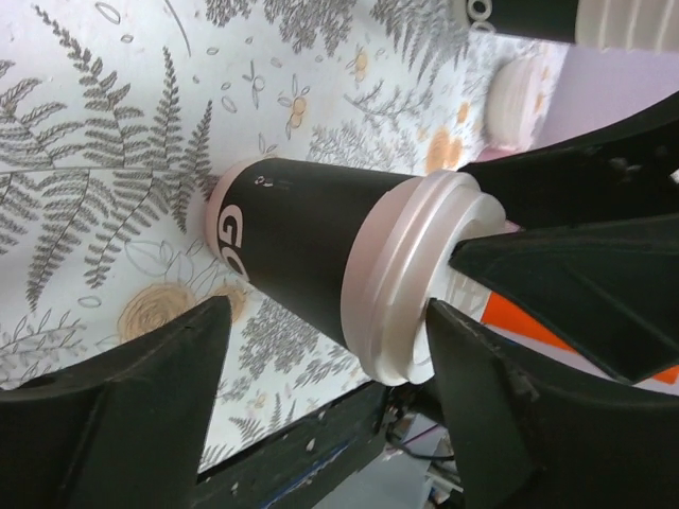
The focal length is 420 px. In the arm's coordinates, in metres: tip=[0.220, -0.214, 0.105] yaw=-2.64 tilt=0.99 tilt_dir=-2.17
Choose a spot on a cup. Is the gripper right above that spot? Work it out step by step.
Cup: pixel (347, 246)
Spot straight below the gripper: (327, 308)
Error right in the image ≈ 0.006 m
Error up in the image ≈ 0.023 m
Image right, in the arm's axes = (cos(yaw), sin(yaw)) = (cos(-2.64), sin(-2.64)) = (-0.877, -0.481)
Image up, in the arm's axes = (-sin(yaw), cos(yaw)) = (0.481, -0.877)
Move = error right × image right + error up × image up = 0.006 × (-0.877, -0.481) + 0.023 × (0.481, -0.877) = (0.006, -0.023) m
Goal = tip + move = (0.220, -0.214) + (0.006, -0.023) = (0.226, -0.237) m
Distance to move = √(0.006² + (-0.023)²) = 0.024 m
Lined up (within 0.02 m)? 0.024 ≥ 0.02, so no
